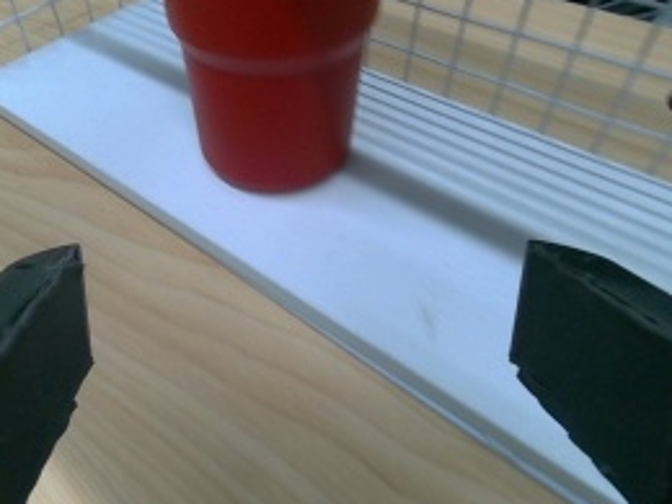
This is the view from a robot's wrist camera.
(1) What is the distance between the camera and the surface at [218, 246]?
Solution: 236mm
(2) I want to know how far the surface at [621, 73] is from the camera.
Solution: 359mm
(3) The surface at [135, 497] — depth?
Solution: 175mm
(4) how far is it the surface at [355, 432] to the surface at [254, 55]
Solution: 136mm
(5) How far does the surface at [254, 55] lie from the point of view of this shot?
Solution: 195mm
(6) Distance of the surface at [355, 432] from the lens?
Solution: 197mm
